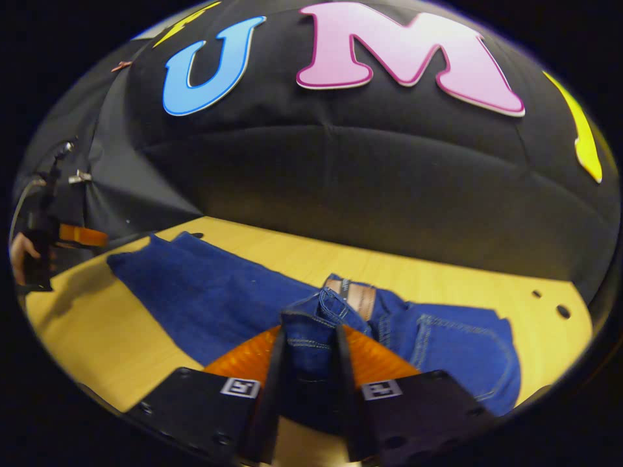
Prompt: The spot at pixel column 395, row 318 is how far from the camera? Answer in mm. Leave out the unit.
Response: 213

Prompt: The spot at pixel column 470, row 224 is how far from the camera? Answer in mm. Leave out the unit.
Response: 303

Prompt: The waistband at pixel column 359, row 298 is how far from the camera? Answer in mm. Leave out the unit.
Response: 238

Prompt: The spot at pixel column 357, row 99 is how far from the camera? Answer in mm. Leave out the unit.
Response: 264

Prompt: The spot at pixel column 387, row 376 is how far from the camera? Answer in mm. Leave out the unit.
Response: 69

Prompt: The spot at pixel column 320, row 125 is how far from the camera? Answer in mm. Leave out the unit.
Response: 319

